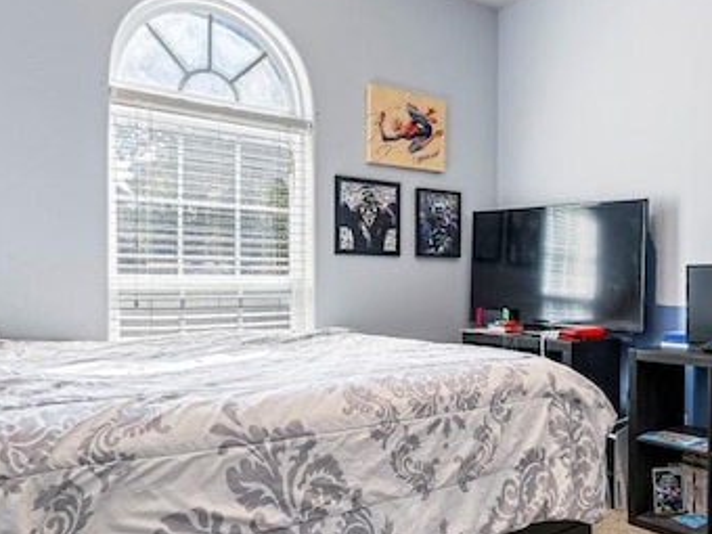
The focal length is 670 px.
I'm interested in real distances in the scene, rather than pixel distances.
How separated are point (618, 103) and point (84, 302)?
266 centimetres

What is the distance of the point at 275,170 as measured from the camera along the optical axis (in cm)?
348

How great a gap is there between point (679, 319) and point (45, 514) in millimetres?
2748

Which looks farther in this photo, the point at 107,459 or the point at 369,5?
the point at 369,5

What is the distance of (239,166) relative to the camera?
339cm

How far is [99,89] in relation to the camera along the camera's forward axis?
2.99 metres

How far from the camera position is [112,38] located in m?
3.01

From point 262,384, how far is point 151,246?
5.71ft

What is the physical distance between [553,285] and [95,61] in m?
2.31

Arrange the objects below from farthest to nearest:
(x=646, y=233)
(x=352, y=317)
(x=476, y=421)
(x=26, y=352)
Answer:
1. (x=352, y=317)
2. (x=646, y=233)
3. (x=26, y=352)
4. (x=476, y=421)

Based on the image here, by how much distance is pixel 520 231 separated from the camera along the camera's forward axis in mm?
3648

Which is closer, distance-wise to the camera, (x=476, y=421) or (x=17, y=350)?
(x=476, y=421)

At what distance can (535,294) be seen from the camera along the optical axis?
3533 millimetres

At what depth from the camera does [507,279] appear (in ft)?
12.2

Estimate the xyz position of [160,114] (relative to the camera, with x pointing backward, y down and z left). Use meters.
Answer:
(-3.19, -0.67, 0.83)

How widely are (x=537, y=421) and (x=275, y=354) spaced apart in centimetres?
91

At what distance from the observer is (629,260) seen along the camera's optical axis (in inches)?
121

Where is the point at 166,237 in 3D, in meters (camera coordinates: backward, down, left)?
(-3.19, -0.13, 0.81)

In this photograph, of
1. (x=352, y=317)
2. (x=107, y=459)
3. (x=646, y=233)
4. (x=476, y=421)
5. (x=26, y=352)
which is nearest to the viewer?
(x=107, y=459)

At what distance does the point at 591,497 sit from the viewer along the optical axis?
1.93 metres

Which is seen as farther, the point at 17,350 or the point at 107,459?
the point at 17,350

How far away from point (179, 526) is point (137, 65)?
2.38 metres

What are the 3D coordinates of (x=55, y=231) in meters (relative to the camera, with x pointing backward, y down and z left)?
(-2.89, -0.13, 1.14)
